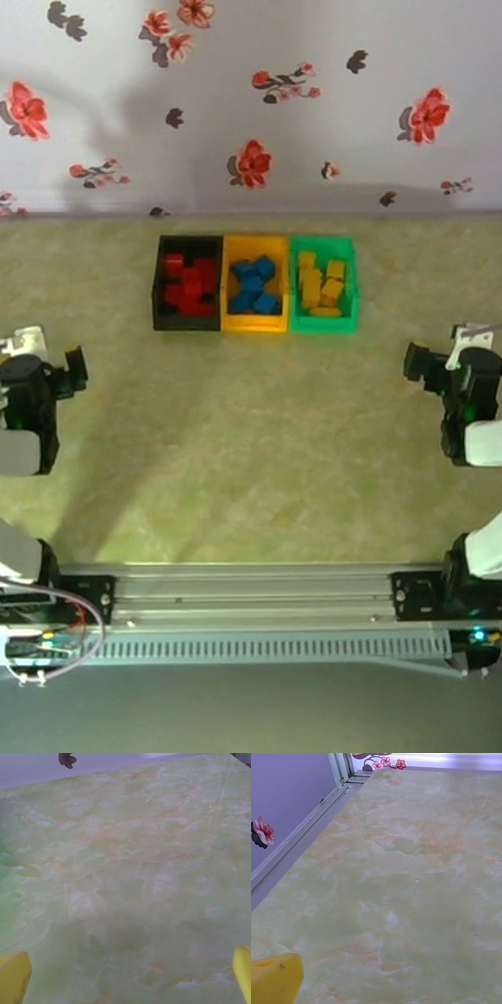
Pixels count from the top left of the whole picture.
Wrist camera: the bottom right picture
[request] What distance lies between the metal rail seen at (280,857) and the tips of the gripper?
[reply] approx 25.8 cm
